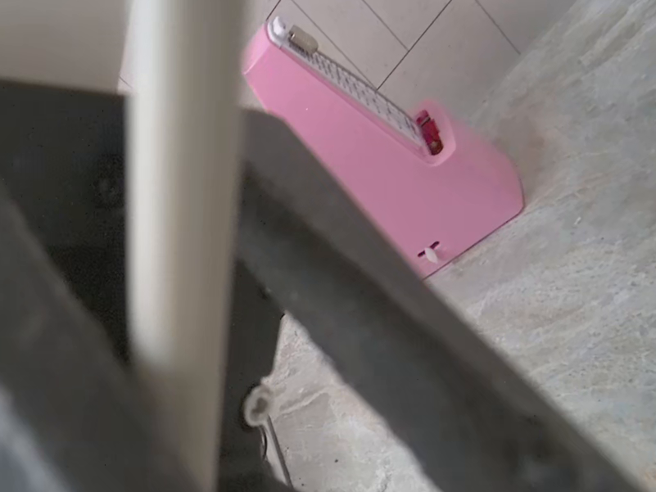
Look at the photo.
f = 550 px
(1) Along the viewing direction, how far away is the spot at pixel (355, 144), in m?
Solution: The depth is 0.421m.
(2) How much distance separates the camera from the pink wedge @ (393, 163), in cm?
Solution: 43.1cm, roughly.
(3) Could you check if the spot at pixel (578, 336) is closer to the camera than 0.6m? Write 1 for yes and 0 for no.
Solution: 1
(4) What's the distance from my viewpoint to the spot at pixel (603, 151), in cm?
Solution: Looks like 43.8cm.
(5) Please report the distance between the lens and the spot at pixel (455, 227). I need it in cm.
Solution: Depth: 45.8cm.
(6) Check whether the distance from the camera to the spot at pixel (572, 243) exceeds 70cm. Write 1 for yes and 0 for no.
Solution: 0
